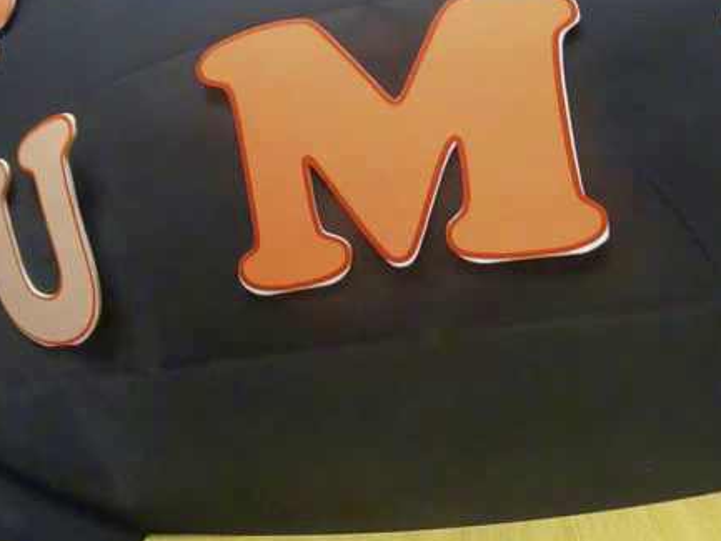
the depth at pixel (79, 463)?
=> 62.3 centimeters or so.
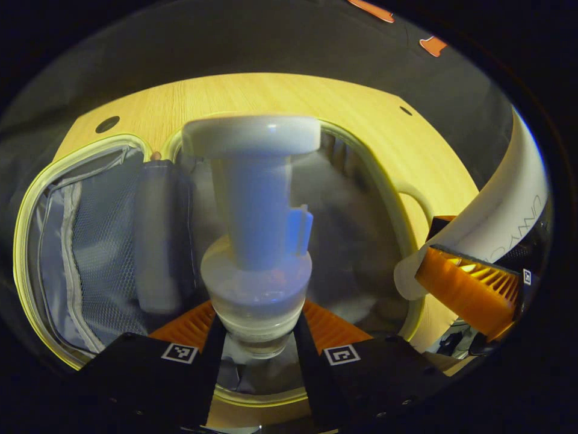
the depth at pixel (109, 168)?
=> 15.5 centimeters or so.
